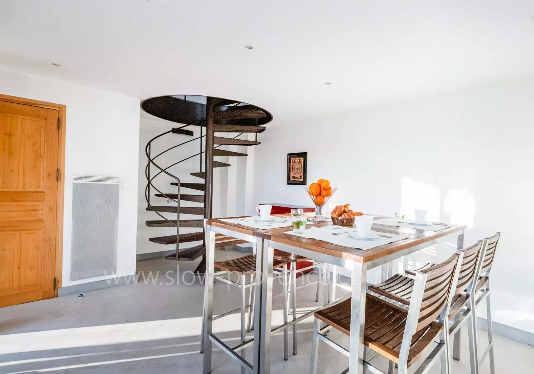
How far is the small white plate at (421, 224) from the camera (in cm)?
200.6
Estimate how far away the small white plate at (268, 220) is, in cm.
199.3
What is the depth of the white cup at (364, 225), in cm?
141.1
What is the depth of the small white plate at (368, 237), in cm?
142.6
